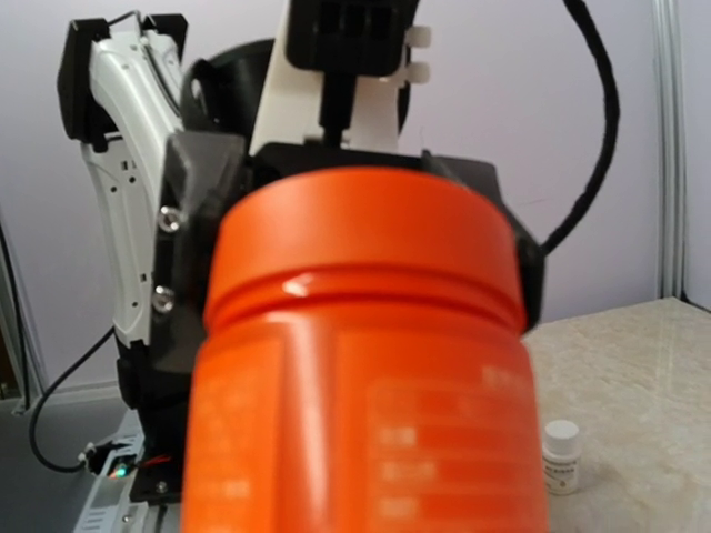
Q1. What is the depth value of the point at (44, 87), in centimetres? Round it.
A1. Depth: 68 centimetres.

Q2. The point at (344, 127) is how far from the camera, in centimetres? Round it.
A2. Depth: 18 centimetres.

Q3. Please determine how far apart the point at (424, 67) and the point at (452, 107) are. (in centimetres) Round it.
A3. Best guess: 62 centimetres.

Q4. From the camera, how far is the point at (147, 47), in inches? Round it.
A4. 15 inches, roughly.

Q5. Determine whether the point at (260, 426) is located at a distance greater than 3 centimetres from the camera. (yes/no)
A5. Yes.

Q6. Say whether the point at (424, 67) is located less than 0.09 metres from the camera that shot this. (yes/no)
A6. No.

